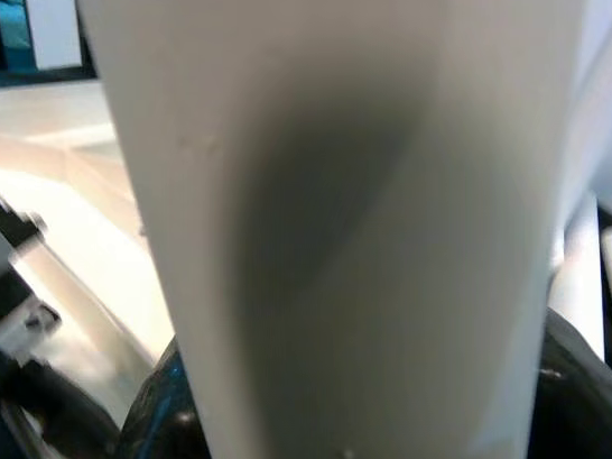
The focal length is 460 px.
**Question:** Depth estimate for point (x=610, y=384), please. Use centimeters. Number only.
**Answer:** 6.2

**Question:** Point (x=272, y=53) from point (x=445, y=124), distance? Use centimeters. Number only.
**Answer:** 2.0

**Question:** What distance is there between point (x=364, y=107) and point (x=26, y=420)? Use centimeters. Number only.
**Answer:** 21.2

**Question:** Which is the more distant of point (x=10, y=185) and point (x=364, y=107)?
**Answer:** point (x=10, y=185)

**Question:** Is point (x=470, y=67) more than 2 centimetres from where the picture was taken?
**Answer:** Yep.

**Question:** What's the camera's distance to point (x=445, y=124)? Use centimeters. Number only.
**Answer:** 5.0

